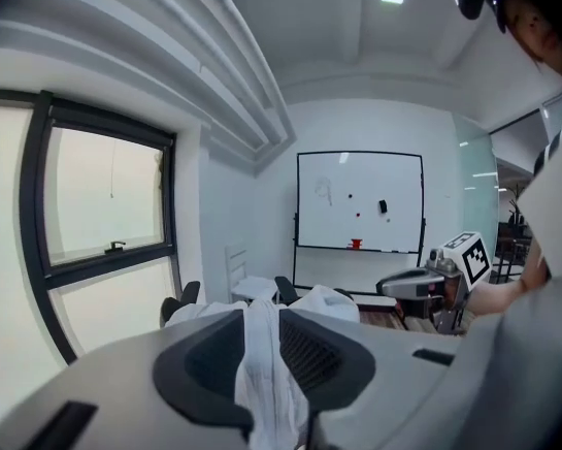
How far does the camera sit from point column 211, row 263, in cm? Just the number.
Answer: 110.9
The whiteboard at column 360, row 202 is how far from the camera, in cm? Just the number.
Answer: 137.5
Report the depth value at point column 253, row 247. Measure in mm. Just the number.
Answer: 1918
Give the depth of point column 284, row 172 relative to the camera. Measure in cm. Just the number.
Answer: 183.9
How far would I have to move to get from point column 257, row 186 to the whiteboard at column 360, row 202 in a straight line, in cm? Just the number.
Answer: 120.2
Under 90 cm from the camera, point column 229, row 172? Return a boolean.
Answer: false
